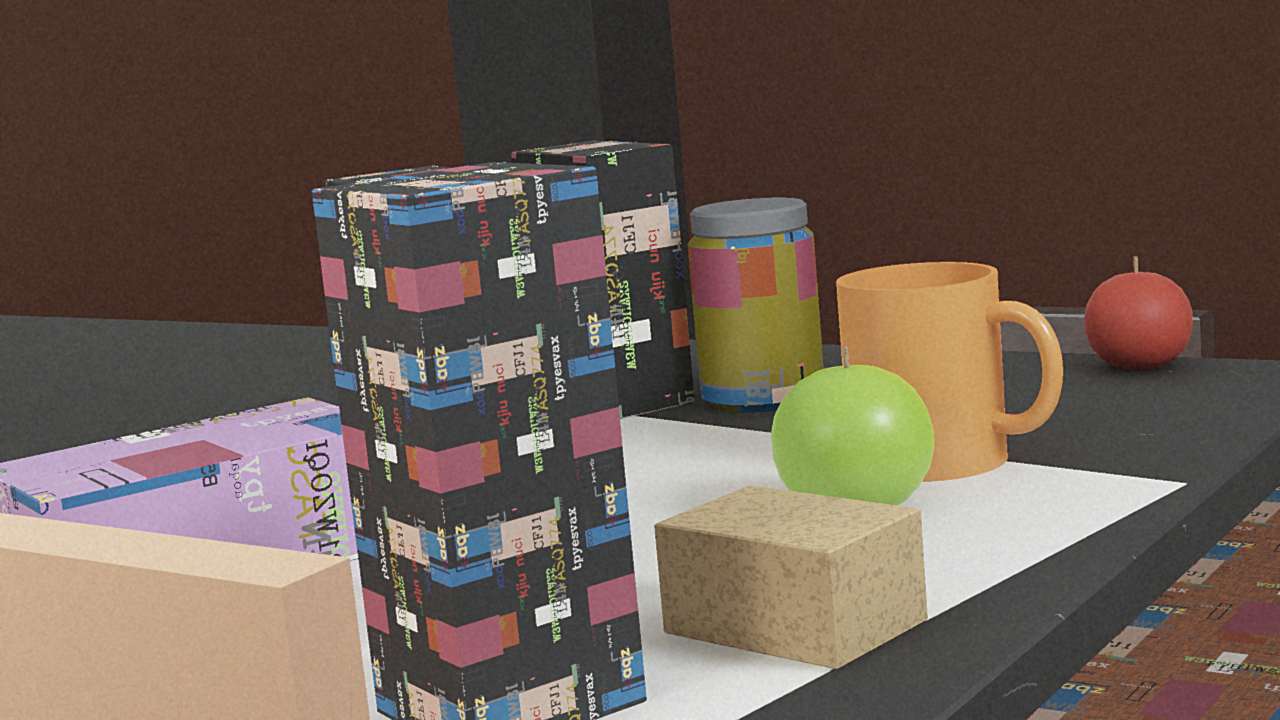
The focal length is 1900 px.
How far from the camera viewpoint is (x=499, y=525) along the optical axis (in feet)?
2.113

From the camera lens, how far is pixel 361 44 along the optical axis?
15.191 ft

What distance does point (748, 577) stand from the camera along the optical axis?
72.3 cm

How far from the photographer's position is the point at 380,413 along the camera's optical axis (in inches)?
25.75

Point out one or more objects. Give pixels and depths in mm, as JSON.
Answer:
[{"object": "mug", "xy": [948, 354], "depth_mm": 931}]

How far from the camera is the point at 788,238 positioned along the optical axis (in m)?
1.109

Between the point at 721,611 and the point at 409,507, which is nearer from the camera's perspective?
the point at 409,507

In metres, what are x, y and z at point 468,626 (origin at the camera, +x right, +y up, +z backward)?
(-0.058, -0.090, -0.641)

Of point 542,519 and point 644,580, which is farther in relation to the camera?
point 644,580

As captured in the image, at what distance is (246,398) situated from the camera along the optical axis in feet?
4.292

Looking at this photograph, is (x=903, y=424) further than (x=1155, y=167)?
No

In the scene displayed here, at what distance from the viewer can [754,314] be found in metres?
1.109

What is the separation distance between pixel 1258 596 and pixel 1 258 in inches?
160.41

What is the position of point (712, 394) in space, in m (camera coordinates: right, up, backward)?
(0.043, -0.021, -1.135)

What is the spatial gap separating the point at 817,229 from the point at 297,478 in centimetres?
320.8

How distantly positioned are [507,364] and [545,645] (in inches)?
3.97

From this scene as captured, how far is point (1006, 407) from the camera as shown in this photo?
3.549 ft

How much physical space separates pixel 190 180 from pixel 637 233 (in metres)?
4.139
